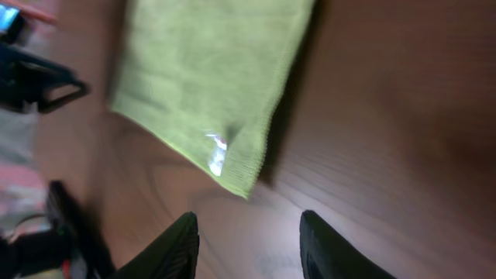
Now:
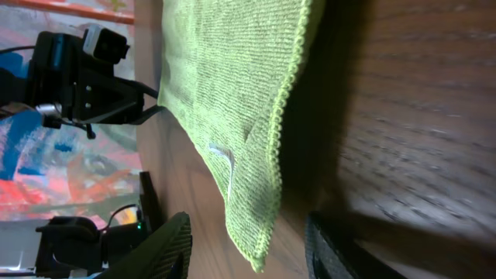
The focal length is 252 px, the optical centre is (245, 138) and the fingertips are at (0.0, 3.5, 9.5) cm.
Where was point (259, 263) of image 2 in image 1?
[248, 193]
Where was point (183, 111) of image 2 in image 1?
[153, 117]
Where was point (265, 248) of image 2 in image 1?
[252, 186]
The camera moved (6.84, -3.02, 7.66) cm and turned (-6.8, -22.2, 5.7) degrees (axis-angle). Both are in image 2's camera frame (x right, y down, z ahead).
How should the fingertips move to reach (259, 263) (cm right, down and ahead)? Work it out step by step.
Match in image 1: (248, 193)
Lens distortion: small
Without the rotation = (248, 193) rotated by (6.8, 22.2, -5.7) degrees = (355, 160)
Disparity in y = 160 - 263 = -103 px
Pixels from centre = 160 - 138 = 22 px
Depth = (focal length * move down - pixels from centre * move ahead) / disparity = (252 * (-3.02) - 22 * 7.66) / (-103) = (-761.04 - 168.52) / (-103) = -929.56 / (-103) = 9.0 cm
Right of the camera = (x - centre x) * depth / focal length = (259 - 245) * 9.0 / 252 = 0.5 cm
Down from the camera = (y - centre y) * depth / focal length = (263 - 138) * 9.0 / 252 = 4.5 cm
From the fingertips = (right, down, depth) - fingertips = (0.5, 4.5, 9.0) - (0.0, 3.5, 9.5) = (0.5, 1.0, -0.5) cm
Is that point where the fingertips would close? yes
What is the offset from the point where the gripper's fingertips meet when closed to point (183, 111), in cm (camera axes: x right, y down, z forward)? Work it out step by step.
Match in image 1: (153, 117)
Lens distortion: small
Without the rotation = (153, 117) rotated by (6.8, 22.2, -5.7) degrees = (251, 93)
Disparity in x = 251 - 183 = 68 px
Pixels from centre = 251 - 245 = 6 px
Depth = (focal length * move right - pixels from centre * move ahead) / disparity = (252 * 6.84 - 6 * 7.66) / 68 = (1723.68 - 45.96) / 68 = 1677.72 / 68 = 24.7 cm
Right of the camera = (x - centre x) * depth / focal length = (183 - 245) * 24.7 / 252 = -6.1 cm
Down from the camera = (y - centre y) * depth / focal length = (111 - 138) * 24.7 / 252 = -2.6 cm
From the fingertips = (right, down, depth) - fingertips = (-6.1, -2.6, 24.7) - (0.0, 3.5, 9.5) = (-6.1, -6.1, 15.2) cm
Is that point where the fingertips would close? no
